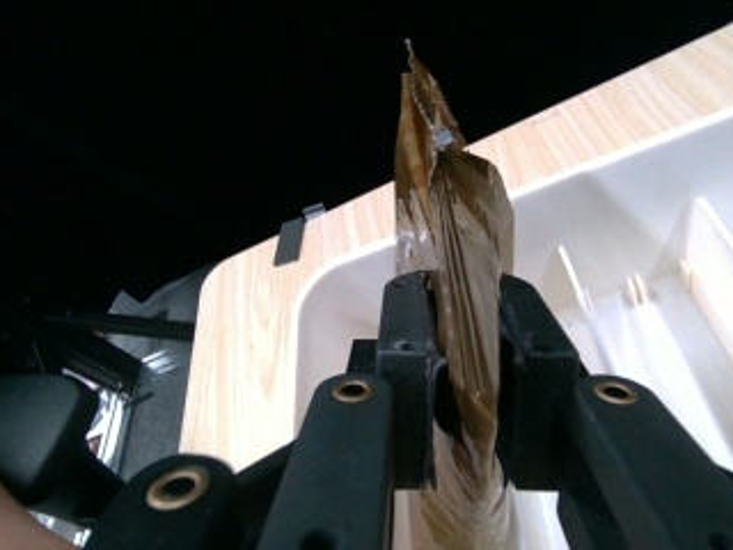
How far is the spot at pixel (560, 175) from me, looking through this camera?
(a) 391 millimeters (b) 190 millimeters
(b) 190 millimeters
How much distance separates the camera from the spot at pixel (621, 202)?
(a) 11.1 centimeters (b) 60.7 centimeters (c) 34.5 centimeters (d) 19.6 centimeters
(d) 19.6 centimeters
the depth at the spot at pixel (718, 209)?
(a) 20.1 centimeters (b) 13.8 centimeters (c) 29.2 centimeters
(a) 20.1 centimeters
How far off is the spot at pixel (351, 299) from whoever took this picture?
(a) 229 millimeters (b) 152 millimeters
(a) 229 millimeters
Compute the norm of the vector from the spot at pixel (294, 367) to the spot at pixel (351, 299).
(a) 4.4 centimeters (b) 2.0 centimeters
(a) 4.4 centimeters
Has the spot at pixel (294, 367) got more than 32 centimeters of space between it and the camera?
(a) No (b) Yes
(a) No
